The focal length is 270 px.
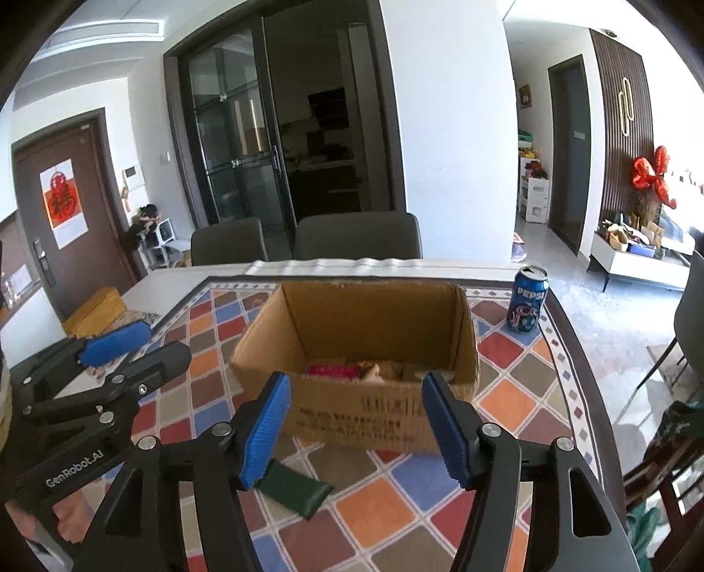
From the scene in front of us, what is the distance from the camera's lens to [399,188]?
129.7 centimetres

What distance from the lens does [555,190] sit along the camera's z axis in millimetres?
2429

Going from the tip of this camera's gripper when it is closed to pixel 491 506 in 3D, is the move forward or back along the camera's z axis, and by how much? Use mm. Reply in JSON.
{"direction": "back", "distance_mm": 82}

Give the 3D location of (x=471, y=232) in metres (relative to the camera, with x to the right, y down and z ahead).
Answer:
(0.618, -0.382, 1.333)

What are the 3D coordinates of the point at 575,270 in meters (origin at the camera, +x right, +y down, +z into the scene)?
(1.992, -0.298, 1.854)

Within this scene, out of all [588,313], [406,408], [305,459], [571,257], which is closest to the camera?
[406,408]

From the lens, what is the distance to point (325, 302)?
0.353 meters

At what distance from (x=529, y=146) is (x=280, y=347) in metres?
4.139

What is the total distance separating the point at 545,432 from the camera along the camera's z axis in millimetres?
262

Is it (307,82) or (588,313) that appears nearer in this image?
(588,313)

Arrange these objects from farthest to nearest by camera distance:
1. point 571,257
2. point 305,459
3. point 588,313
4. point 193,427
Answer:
point 571,257
point 588,313
point 193,427
point 305,459

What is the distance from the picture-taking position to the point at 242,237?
0.924 metres

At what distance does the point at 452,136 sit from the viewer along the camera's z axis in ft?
3.512

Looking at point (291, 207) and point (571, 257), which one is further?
point (571, 257)

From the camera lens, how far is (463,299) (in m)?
0.281

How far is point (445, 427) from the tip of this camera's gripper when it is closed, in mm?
52

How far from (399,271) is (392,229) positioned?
14.1 cm

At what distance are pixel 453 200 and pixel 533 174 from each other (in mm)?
2435

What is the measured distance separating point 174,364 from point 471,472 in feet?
0.456

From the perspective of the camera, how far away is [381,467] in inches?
10.91

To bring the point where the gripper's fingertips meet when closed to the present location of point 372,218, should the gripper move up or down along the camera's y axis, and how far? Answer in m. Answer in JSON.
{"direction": "up", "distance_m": 0.272}

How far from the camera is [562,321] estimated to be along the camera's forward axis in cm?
41.8

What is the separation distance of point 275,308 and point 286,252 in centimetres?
160.9

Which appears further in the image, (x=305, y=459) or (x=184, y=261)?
(x=184, y=261)

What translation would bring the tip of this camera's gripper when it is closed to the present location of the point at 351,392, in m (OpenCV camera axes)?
(-0.005, 0.038, 0.089)

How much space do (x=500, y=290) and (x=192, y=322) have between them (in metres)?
0.729

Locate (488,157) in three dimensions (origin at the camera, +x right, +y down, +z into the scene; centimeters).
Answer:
(65.0, -71.8, 108.1)
